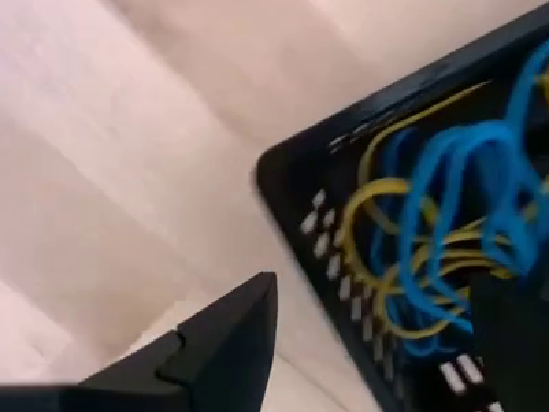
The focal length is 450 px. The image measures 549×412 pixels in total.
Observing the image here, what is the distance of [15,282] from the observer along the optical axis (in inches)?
6.61

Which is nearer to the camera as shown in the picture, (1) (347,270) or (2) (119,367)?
(2) (119,367)

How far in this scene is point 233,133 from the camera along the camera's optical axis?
0.508ft

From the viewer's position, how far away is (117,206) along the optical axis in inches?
6.35

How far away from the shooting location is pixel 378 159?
149 mm

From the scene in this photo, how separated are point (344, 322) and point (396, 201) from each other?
0.052 meters

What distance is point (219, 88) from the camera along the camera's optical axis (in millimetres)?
152

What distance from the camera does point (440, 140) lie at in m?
0.111

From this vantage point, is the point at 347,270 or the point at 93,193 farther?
the point at 93,193

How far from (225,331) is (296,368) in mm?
106

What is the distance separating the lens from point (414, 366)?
0.151 meters

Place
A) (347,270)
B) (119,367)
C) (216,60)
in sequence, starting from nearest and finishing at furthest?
(119,367) → (347,270) → (216,60)

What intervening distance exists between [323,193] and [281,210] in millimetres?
48

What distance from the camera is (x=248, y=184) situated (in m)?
0.158

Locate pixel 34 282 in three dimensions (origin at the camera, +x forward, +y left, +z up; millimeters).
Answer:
(168, 83, -27)

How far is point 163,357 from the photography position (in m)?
0.066

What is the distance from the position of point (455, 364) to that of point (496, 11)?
0.409 ft

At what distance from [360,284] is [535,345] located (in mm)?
67

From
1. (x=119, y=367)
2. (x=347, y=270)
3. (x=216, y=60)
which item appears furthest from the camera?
(x=216, y=60)

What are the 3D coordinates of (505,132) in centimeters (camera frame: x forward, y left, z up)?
(10.8, -6.0, 1.9)

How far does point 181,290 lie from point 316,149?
90mm

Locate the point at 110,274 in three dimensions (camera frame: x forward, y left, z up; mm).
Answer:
(166, 57, -24)

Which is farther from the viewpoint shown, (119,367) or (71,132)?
(71,132)
